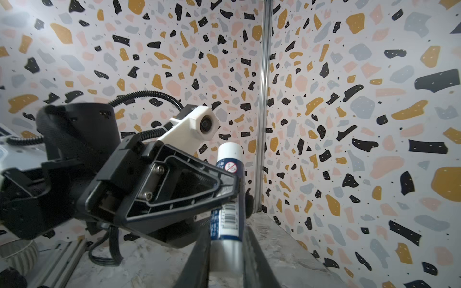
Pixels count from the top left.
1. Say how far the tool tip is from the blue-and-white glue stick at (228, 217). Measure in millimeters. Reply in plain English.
From the end effector fingertips to the blue-and-white glue stick at (228, 217) it is 10 millimeters.
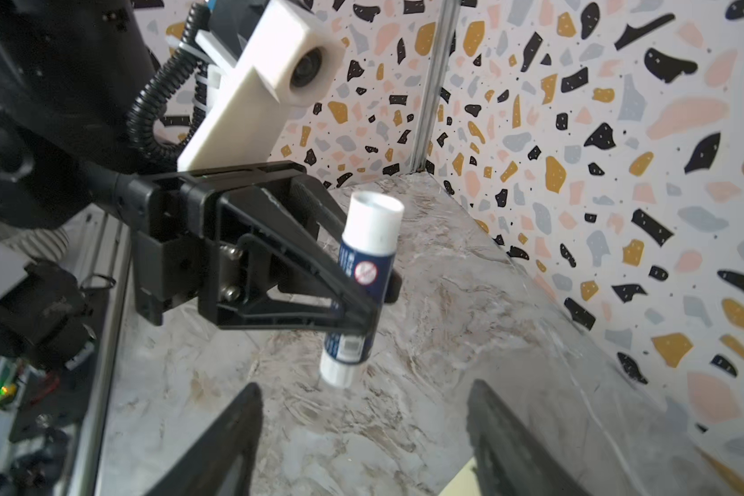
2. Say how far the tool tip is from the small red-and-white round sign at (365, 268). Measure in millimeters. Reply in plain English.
From the end effector fingertips to the small red-and-white round sign at (365, 268) it is 47 millimeters.
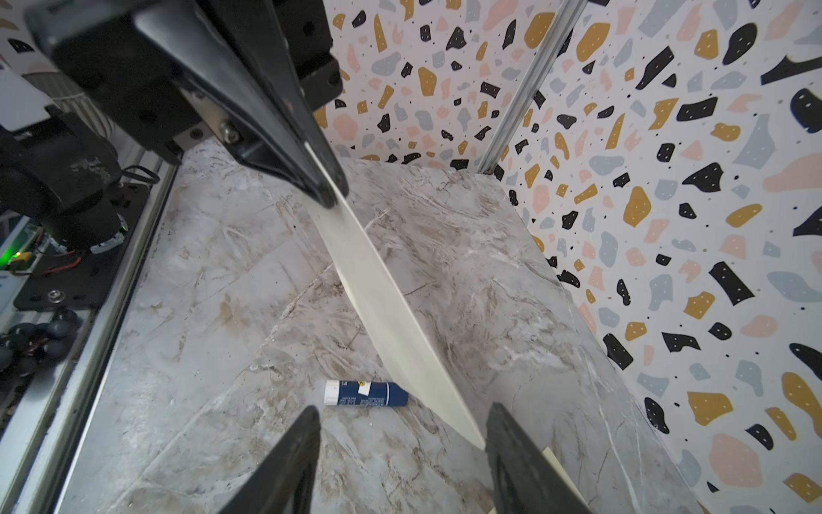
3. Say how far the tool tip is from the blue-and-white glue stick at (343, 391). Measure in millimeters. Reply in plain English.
From the end effector fingertips to the blue-and-white glue stick at (343, 391) it is 264 millimeters.
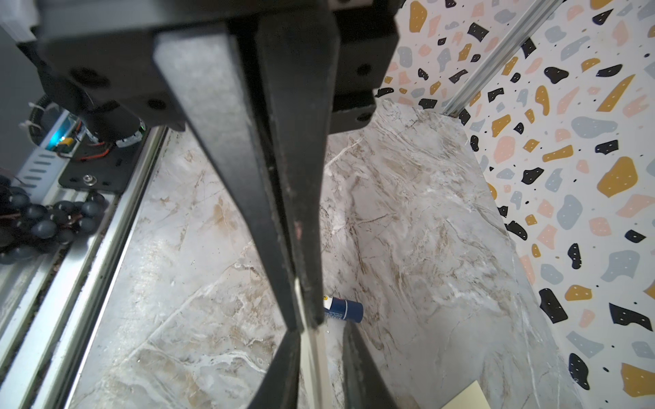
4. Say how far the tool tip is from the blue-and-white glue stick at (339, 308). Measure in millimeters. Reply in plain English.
From the end effector fingertips to the blue-and-white glue stick at (339, 308) it is 234 millimeters.
